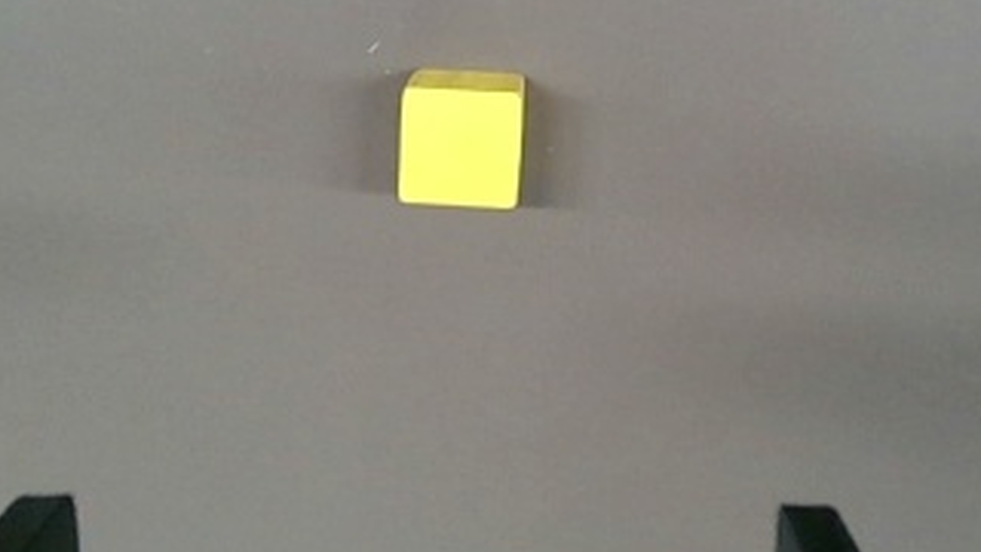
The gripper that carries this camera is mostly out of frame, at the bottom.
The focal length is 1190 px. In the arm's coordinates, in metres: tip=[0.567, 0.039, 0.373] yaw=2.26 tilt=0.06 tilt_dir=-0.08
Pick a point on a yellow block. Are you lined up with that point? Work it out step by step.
Yellow block: at (458, 115)
Spot straight below the gripper: (516, 121)
Offset right in the picture ~ -0.024 m
Offset up in the picture ~ 0.003 m
Picture right, in the arm's axes = (cos(yaw), sin(yaw)) = (cos(2.26), sin(2.26)) = (-0.636, 0.772)
Picture up, in the arm's axes = (-sin(yaw), cos(yaw)) = (-0.772, -0.636)
Move = offset right * picture right + offset up * picture up = -0.024 * (-0.636, 0.772) + 0.003 * (-0.772, -0.636) = (0.013, -0.020) m
New position = tip + move = (0.567, 0.039) + (0.013, -0.020) = (0.580, 0.019) m
Distance to move = sqrt(0.013**2 + (-0.020)**2) = 0.024 m
Lined up (within 0.02 m)? 0.024 >= 0.02, so no
